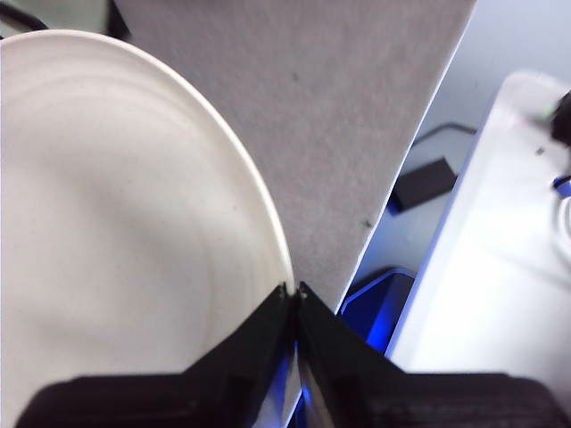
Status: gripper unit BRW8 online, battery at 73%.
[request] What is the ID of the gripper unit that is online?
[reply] The gripper unit's ID is BRW8.
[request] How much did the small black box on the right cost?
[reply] Can't tell from the photo.
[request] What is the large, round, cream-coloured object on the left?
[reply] It looks like a plate.
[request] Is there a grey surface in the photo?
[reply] Yes, there is a speckled grey surface.
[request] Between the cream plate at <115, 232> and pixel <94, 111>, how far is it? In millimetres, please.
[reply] 48 mm
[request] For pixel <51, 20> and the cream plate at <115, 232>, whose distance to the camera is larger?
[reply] pixel <51, 20>
